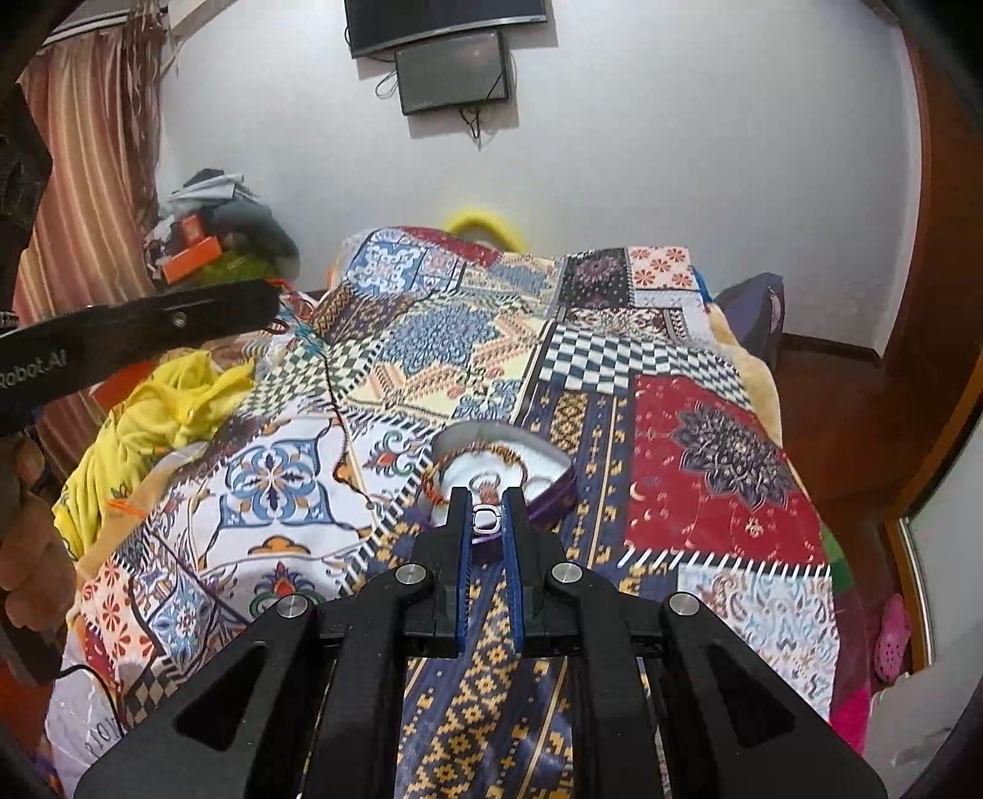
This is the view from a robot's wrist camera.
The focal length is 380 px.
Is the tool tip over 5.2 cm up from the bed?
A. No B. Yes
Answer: B. Yes
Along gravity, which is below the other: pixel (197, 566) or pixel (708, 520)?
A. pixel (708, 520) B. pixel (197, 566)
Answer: A. pixel (708, 520)
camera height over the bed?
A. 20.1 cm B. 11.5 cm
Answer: A. 20.1 cm
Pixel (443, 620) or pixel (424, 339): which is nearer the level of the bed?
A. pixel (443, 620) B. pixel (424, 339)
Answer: B. pixel (424, 339)
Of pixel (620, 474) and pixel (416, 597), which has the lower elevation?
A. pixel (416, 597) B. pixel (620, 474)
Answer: B. pixel (620, 474)
